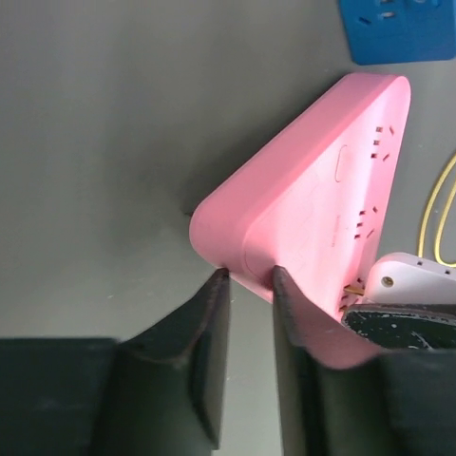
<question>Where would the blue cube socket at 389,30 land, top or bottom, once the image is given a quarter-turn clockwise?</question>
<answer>bottom</answer>
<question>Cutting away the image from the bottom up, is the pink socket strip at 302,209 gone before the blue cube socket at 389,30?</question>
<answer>yes</answer>
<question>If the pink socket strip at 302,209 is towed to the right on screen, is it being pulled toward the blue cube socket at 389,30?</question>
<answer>yes</answer>
